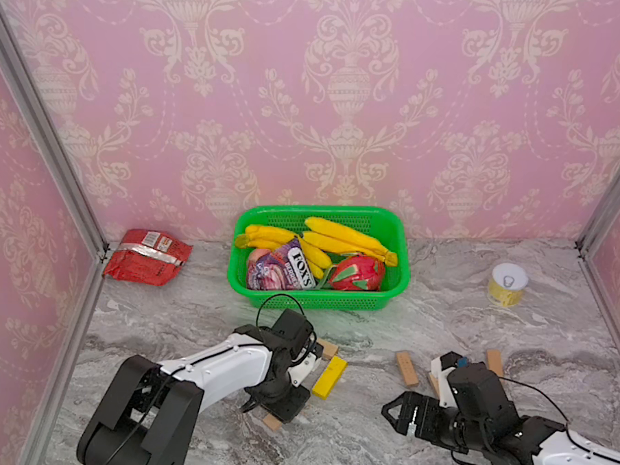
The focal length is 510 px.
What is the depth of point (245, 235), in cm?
111.0
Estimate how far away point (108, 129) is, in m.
1.028
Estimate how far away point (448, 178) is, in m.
1.112
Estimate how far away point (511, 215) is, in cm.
119.9
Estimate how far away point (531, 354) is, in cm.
104.0
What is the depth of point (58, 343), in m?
1.104
